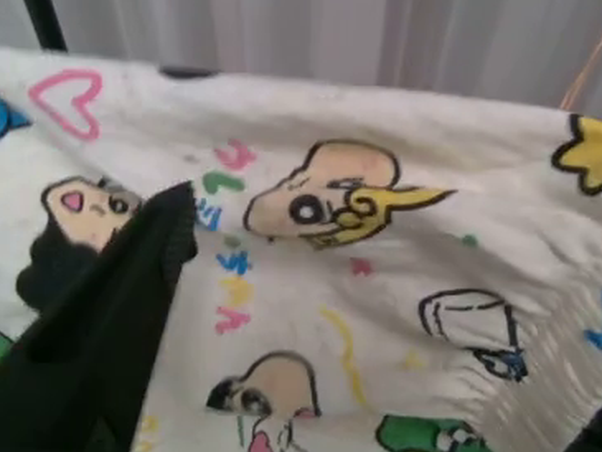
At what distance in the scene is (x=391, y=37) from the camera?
3.421ft

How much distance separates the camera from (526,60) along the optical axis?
3.506ft

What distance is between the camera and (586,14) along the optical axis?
0.990m

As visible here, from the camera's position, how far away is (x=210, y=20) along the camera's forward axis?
3.361 ft

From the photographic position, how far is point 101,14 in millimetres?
1016

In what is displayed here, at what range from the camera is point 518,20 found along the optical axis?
1.001 m

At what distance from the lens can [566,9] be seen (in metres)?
0.976

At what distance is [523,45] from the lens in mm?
1042

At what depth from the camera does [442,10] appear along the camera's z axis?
0.993 m
